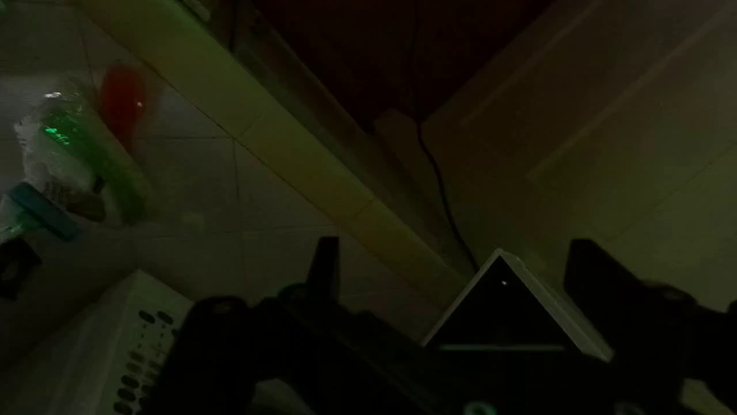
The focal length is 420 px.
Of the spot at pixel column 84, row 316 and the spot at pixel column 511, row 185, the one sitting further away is the spot at pixel column 511, row 185.
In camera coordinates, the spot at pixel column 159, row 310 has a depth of 42.4cm.
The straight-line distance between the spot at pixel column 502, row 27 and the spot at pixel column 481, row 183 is 52.2cm.
